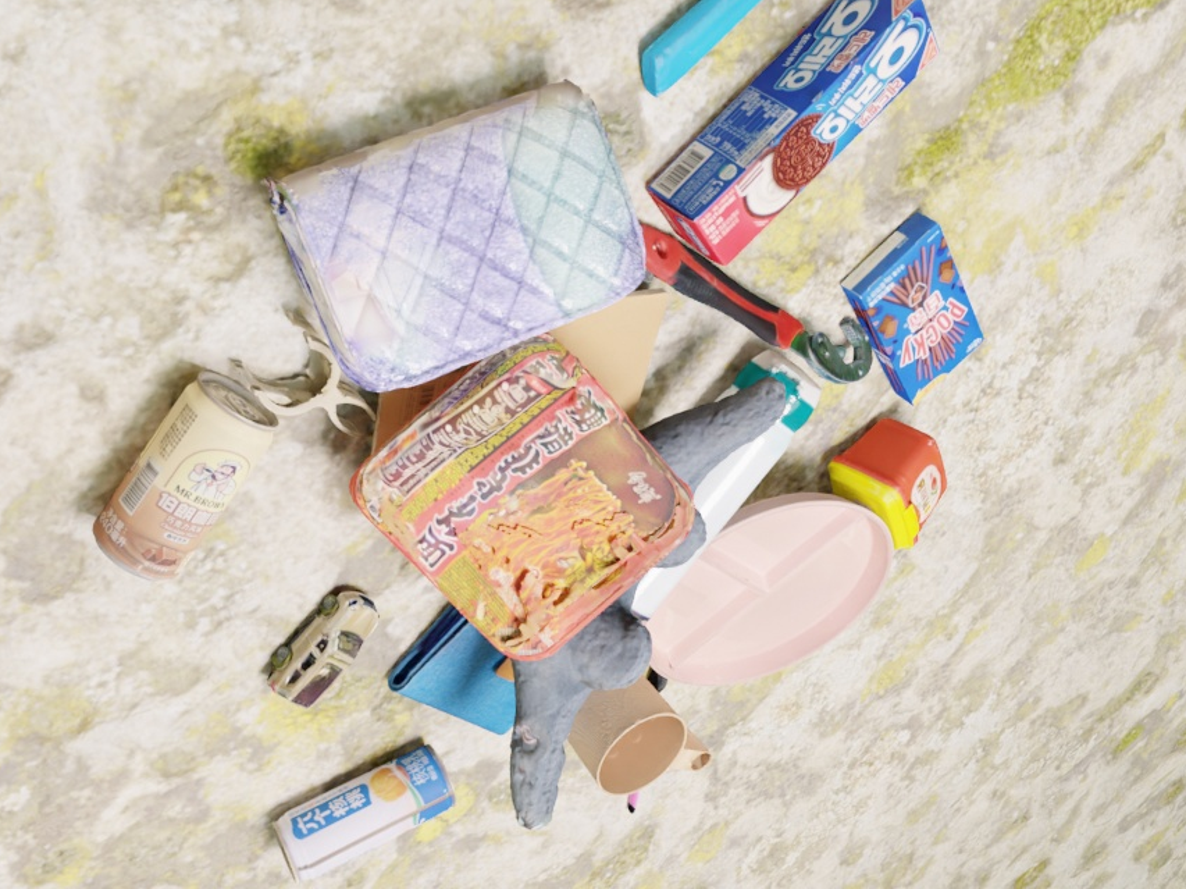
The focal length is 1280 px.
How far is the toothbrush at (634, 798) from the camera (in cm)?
116.1
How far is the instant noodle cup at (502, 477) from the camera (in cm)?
82.4
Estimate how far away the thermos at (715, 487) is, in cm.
97.5
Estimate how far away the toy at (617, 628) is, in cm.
90.5
